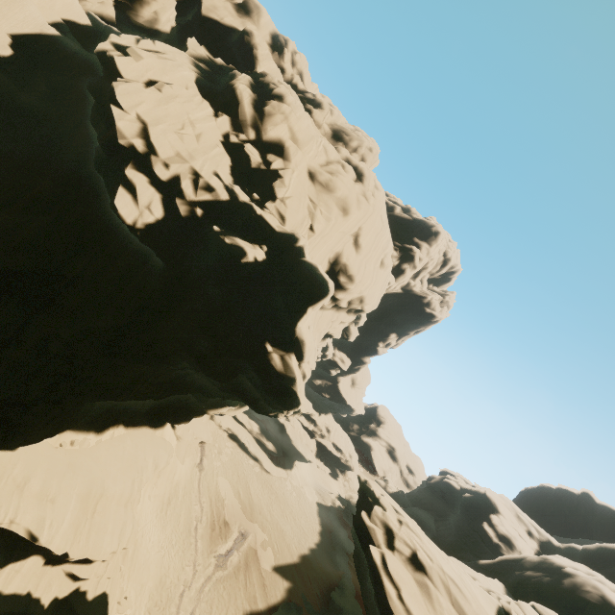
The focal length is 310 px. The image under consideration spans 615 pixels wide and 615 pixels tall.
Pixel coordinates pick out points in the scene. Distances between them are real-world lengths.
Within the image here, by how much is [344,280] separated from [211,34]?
27.6m

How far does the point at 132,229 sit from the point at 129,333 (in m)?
4.58

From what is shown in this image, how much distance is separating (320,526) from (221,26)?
2314 inches

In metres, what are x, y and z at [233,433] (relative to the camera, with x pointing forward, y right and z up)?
(42.38, -10.26, -17.41)

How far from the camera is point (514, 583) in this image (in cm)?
3034

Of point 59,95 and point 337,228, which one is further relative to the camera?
point 337,228

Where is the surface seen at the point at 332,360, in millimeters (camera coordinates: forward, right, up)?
(56750, 4522, -9843)

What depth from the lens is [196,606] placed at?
77.0 ft

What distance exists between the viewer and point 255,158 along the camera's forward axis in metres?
19.2

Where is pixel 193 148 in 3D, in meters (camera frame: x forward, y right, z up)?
(15.88, -5.88, 8.21)

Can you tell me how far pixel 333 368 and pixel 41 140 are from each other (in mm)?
53975

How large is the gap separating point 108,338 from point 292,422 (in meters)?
40.9

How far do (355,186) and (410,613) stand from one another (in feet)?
85.3

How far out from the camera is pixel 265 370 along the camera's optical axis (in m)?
13.2

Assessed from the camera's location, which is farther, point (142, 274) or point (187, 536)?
point (187, 536)

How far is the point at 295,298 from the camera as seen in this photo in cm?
1366

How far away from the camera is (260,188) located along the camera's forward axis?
1819 cm

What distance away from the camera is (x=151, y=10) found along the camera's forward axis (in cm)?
2467

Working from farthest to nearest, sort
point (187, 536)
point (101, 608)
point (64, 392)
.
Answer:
point (187, 536)
point (101, 608)
point (64, 392)

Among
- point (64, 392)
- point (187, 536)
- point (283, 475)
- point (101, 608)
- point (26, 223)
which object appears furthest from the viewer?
point (283, 475)

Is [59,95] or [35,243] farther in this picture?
[59,95]

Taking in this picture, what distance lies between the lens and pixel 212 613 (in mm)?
23828

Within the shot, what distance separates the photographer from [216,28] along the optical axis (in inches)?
1211
